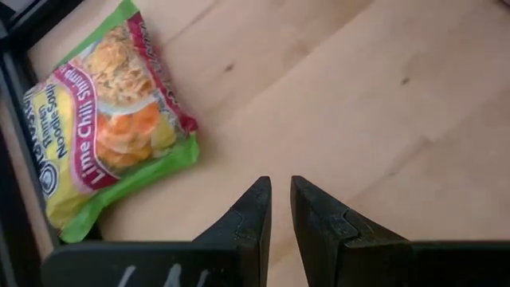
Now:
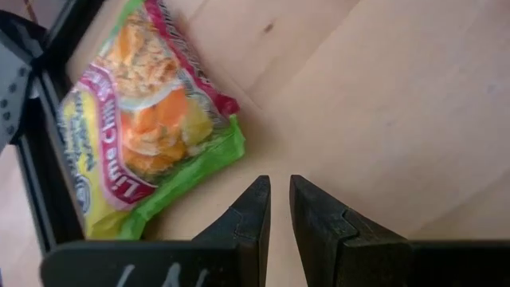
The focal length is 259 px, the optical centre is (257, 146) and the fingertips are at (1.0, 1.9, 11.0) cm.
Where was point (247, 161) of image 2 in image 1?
[198, 167]
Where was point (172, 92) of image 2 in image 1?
[147, 107]
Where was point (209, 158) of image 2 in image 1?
[168, 161]
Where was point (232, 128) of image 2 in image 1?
[190, 141]
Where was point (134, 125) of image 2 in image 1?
[109, 127]
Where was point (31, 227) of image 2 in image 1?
out of view
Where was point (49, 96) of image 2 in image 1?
[8, 78]
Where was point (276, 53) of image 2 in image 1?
[233, 88]
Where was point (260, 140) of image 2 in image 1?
[209, 153]
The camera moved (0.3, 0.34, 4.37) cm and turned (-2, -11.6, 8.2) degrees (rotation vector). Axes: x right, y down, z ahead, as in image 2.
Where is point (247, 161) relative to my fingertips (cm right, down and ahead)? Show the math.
Match in image 1: (198, 167)
Lens distortion: small
Without the rotation = (198, 167) rotated by (2, 11.6, -8.2) degrees = (254, 162)
Disparity in x = 254 − 247 = 7 px, too small to triangulate
Depth by eye ≈ 13.7 cm
Right of the camera = (x − centre x) × depth / focal length = (247 − 257) × 13.7 / 259 = -0.5 cm
Down from the camera = (y − centre y) × depth / focal length = (161 − 146) × 13.7 / 259 = 0.8 cm
From the fingertips = (right, down, depth) − fingertips = (-0.5, 0.8, 13.7) − (1.0, 1.9, 11.0) = (-1.5, -1.1, 2.7) cm
If I closed now, would that point be between the fingertips? no
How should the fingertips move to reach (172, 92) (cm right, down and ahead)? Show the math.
Match in image 1: (147, 107)
Lens distortion: small
Without the rotation = (147, 107) rotated by (2, 11.6, -8.2) degrees = (200, 112)
Disparity in x = 200 − 172 = 28 px
Pixels from centre = 200 − 257 = -57 px
Depth = (focal length × move right − pixels from centre × move ahead) / disparity = (259 × 0.3 − (-57) × 4.37) / 28 = (77.7 − (-249.09)) / 28 = 326.79 / 28 = 11.7 cm
Right of the camera = (x − centre x) × depth / focal length = (172 − 257) × 11.7 / 259 = -3.8 cm
Down from the camera = (y − centre y) × depth / focal length = (92 − 146) × 11.7 / 259 = -2.4 cm
From the fingertips = (right, down, depth) − fingertips = (-3.8, -2.4, 11.7) − (1.0, 1.9, 11.0) = (-4.8, -4.3, 0.7) cm
If I closed now, would that point be between the fingertips? no
